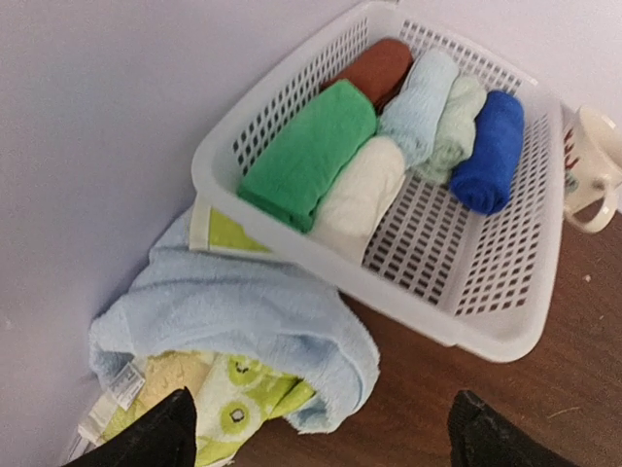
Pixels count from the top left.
Is it more than 24 centimetres from the camera to the white slatted basket at (292, 238)? Return a boolean.

false

distance from camera to the printed mug at (593, 170)? In cm, please.

about 23.7 centimetres

Can you tell how far the pale blue towel at (243, 311) is from the camera? In cm, please.

about 18.6 centimetres

Next: the point at (173, 91) or the point at (117, 393), which is closer to the camera?

the point at (173, 91)

Distance from camera: which is greater, the point at (452, 83) or the point at (410, 382)?

the point at (452, 83)

What depth does the camera see the point at (128, 237) at? In cm, please.

about 20.5 centimetres

